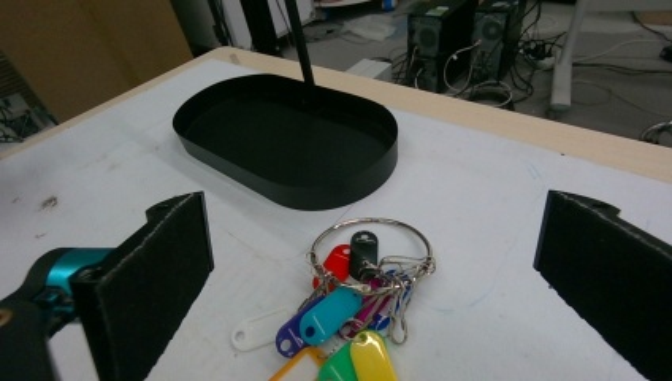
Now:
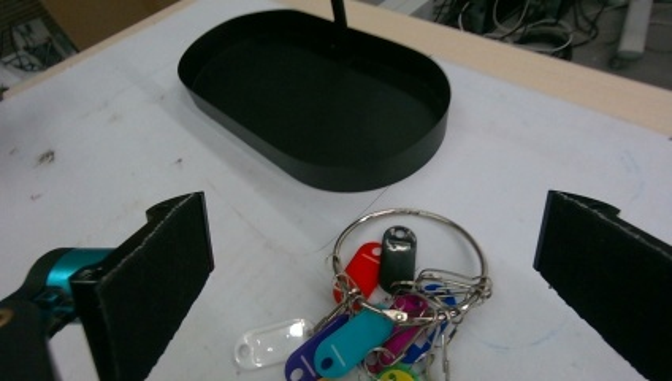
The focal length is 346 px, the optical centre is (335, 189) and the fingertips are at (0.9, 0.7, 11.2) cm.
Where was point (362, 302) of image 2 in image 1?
[335, 283]
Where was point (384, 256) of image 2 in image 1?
[352, 254]
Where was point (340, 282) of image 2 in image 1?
[318, 271]
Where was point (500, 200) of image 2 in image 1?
[441, 206]
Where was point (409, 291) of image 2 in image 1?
[373, 274]
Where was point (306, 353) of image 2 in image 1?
[292, 326]
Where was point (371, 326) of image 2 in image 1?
[344, 300]
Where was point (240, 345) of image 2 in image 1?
[236, 332]
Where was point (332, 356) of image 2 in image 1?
[313, 325]
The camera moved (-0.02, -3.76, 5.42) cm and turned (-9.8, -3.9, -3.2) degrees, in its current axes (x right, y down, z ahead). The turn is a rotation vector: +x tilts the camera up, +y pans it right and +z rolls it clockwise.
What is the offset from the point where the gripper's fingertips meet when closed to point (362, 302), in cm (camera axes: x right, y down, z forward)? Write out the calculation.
In image 1: (335, 283)
Lens distortion: small
Without the rotation = (335, 283) rotated by (9.8, 3.9, 3.2) degrees = (355, 222)
Shift in y = 222 - 302 = -80 px
Pixels from centre = 222 - 189 = 33 px
Depth = (focal length * move down - pixels from centre * move ahead) / shift = (346 * (-3.76) - 33 * 5.42) / (-80) = (-1300.96 - 178.86) / (-80) = -1479.82 / (-80) = 18.5 cm
Right of the camera = (x - centre x) * depth / focal length = (362 - 335) * 18.5 / 346 = 1.4 cm
Down from the camera = (y - centre y) * depth / focal length = (302 - 189) * 18.5 / 346 = 6.0 cm
From the fingertips = (right, down, depth) - fingertips = (1.4, 6.0, 18.5) - (0.9, 0.7, 11.2) = (0.5, 5.3, 7.3) cm
Would the fingertips close on that exact spot? no
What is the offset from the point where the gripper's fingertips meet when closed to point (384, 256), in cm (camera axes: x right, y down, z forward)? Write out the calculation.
In image 1: (352, 254)
Lens distortion: small
Without the rotation = (352, 254) rotated by (9.8, 3.9, 3.2) degrees = (373, 196)
Shift in y = 196 - 256 = -60 px
Pixels from centre = 196 - 189 = 7 px
Depth = (focal length * move down - pixels from centre * move ahead) / shift = (346 * (-3.76) - 7 * 5.42) / (-60) = (-1300.96 - 37.94) / (-60) = -1338.9 / (-60) = 22.3 cm
Right of the camera = (x - centre x) * depth / focal length = (384 - 335) * 22.3 / 346 = 3.2 cm
Down from the camera = (y - centre y) * depth / focal length = (256 - 189) * 22.3 / 346 = 4.3 cm
From the fingertips = (right, down, depth) - fingertips = (3.2, 4.3, 22.3) - (0.9, 0.7, 11.2) = (2.3, 3.6, 11.1) cm
Would the fingertips close on that exact spot? no
